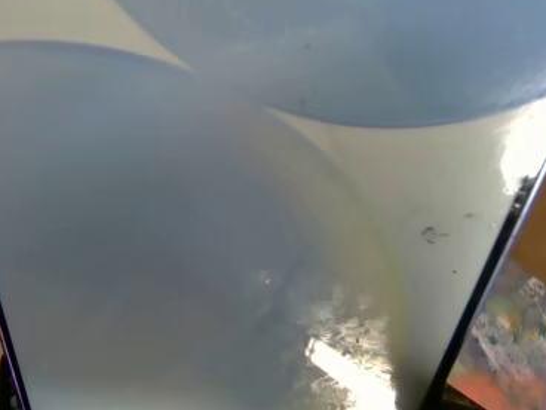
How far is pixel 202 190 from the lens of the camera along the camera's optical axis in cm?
6.4

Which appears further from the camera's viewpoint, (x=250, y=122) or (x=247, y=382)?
(x=247, y=382)

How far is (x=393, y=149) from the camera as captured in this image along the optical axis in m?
0.063

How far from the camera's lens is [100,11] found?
0.053 m

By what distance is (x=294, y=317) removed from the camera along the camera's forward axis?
0.247 ft

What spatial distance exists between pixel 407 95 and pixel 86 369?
0.214 feet

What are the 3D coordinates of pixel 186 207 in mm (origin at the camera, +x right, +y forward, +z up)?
(-12, 65, 0)

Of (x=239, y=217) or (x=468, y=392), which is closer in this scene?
(x=239, y=217)

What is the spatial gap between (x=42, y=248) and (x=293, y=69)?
0.043 metres

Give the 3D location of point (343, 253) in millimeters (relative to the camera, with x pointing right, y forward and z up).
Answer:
(10, 70, -7)

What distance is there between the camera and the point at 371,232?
69 mm

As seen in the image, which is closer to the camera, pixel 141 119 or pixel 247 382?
pixel 141 119

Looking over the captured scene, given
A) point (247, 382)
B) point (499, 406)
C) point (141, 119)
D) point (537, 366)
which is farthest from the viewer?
point (499, 406)

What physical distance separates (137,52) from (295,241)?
3.2cm

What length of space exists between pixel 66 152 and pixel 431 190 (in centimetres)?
4.8

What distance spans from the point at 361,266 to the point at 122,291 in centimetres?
3.6

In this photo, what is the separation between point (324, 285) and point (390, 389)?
27 millimetres

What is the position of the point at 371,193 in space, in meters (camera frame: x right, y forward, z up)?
(0.013, 0.066, 0.001)

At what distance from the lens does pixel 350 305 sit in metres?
0.075

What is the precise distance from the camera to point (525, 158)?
6.5cm

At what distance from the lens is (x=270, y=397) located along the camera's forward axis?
0.276 feet

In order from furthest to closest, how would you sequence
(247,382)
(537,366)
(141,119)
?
(537,366) → (247,382) → (141,119)

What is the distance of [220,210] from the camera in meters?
0.066
